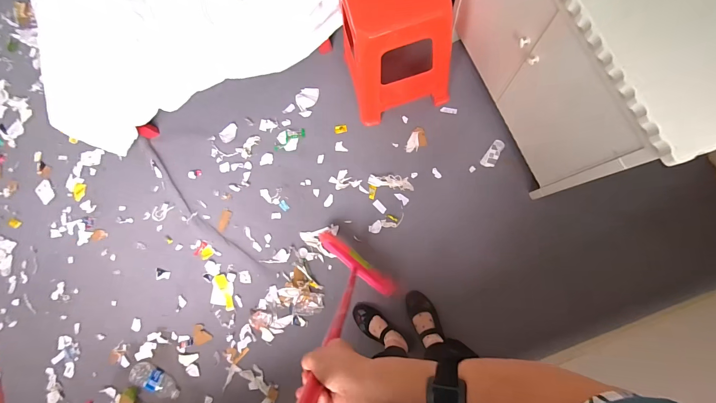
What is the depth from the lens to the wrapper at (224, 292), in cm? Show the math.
Edge pixels: (218, 274), (233, 309)
Actual span parallel to the image plane ≈ 16.0 cm
Span in the image = sqrt((233 - 218)^2 + (309 - 274)^2) = 38 px
Focal length ≈ 300 px
Depth = focal length * actual span / span in the image = 300 * 16.0 / 38 = 126.3 cm
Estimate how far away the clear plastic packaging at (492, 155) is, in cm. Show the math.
Edge pixels: (501, 140), (484, 167)
Actual span parallel to the image plane ≈ 12.4 cm
Span in the image = sqrt((501 - 484)^2 + (167 - 140)^2) = 32 px
Depth = focal length * actual span / span in the image = 300 * 12.4 / 32 = 116.2 cm
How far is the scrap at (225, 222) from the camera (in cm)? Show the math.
Edge pixels: (228, 209), (220, 232)
Actual span parallel to the image plane ≈ 10.4 cm
Span in the image = sqrt((228 - 220)^2 + (232 - 209)^2) = 24 px
Depth = focal length * actual span / span in the image = 300 * 10.4 / 24 = 130.0 cm
